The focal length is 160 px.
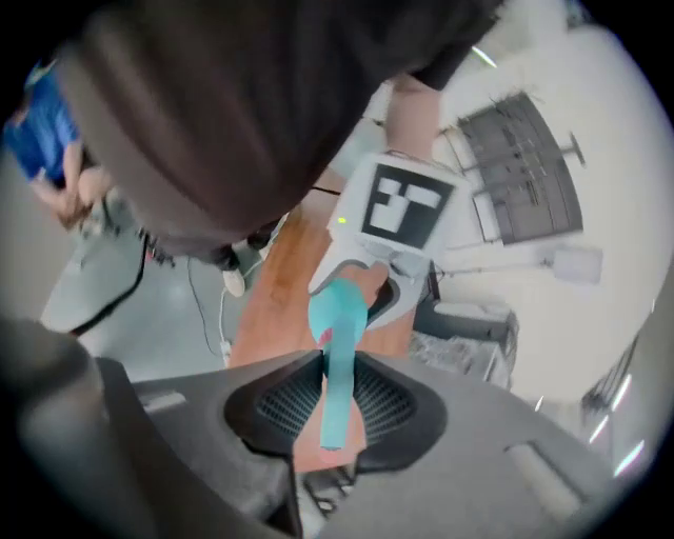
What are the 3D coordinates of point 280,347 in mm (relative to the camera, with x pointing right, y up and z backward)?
(-141, -189, -354)

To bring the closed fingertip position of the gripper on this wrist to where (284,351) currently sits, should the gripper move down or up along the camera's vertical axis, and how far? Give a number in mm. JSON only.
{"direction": "down", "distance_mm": 146}

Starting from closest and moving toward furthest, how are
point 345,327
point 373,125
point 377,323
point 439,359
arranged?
point 345,327, point 377,323, point 439,359, point 373,125

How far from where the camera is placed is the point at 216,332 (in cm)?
84.0

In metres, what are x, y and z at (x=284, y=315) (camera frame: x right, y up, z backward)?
(-0.131, -0.110, -0.372)

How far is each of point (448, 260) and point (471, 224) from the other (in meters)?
0.424

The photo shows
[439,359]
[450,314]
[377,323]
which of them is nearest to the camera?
[377,323]

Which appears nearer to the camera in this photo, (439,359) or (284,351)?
(284,351)

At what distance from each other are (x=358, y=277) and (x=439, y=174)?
1.400 ft

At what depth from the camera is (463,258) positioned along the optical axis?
1.280 meters

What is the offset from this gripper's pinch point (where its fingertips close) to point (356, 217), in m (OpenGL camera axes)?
(0.020, 0.090, -0.002)

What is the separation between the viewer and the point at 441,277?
1549mm

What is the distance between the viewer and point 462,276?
1.343 meters

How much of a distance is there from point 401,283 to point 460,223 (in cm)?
155.2

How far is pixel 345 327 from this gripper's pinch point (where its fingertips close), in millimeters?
18

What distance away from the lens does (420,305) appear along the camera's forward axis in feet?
5.412

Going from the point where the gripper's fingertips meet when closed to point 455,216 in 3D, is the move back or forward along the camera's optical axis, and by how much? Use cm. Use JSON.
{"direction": "back", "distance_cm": 2.6}

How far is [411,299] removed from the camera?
0.541 ft

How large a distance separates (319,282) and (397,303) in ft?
0.308

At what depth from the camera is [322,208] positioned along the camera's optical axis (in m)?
0.459

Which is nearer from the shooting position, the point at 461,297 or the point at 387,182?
the point at 387,182

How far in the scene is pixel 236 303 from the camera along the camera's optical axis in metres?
0.917

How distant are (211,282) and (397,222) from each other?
1174 mm

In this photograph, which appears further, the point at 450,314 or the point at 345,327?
the point at 450,314

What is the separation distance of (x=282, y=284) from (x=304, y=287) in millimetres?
58

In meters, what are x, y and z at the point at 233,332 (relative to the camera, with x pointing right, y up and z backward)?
(-0.673, -0.395, -0.876)

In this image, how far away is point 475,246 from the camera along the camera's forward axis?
3.792 feet
